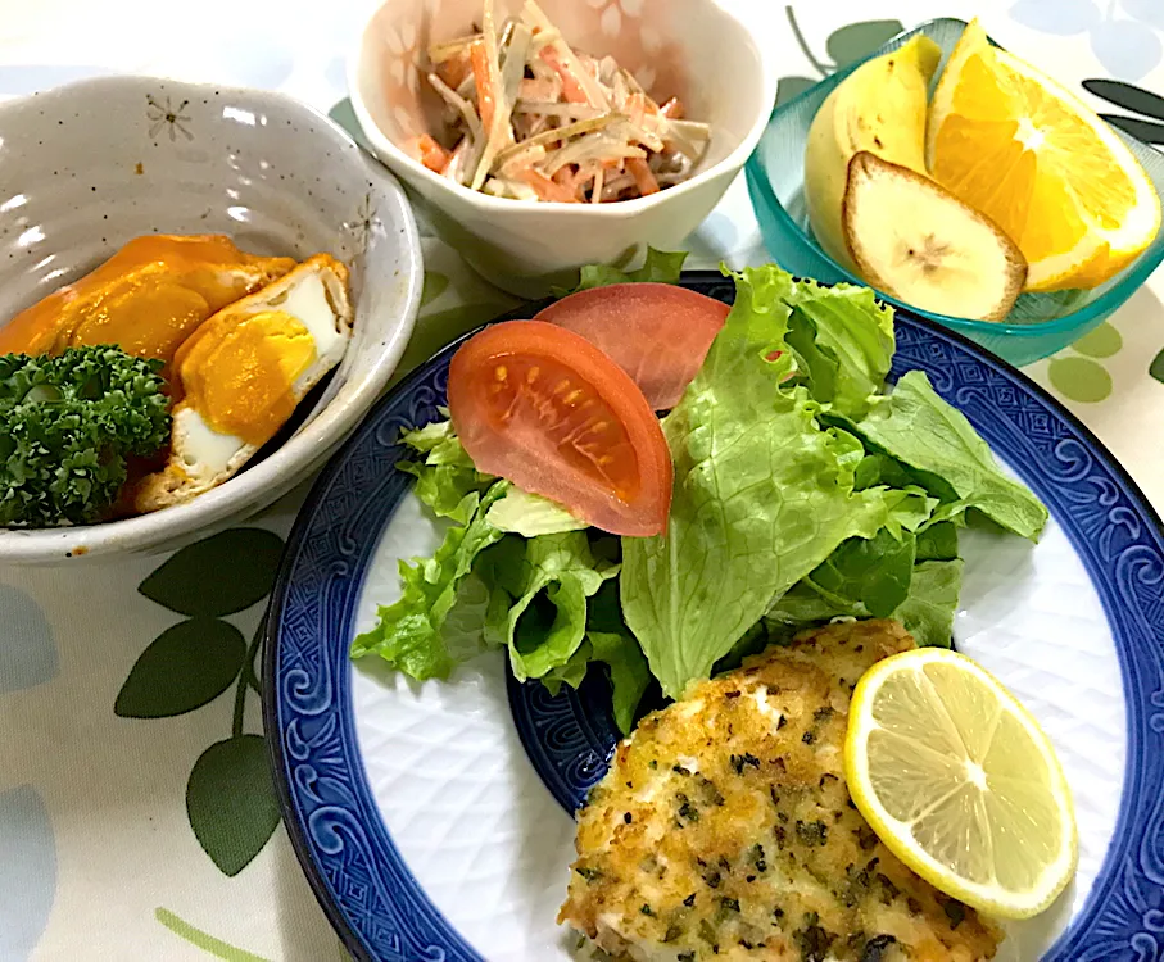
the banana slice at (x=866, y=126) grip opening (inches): 1.2
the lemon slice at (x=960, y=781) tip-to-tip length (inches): 2.2
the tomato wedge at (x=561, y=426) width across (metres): 0.032
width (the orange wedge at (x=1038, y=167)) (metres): 0.037
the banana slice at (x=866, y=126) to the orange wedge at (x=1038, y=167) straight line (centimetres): 4.3
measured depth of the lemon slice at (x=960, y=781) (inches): 11.3
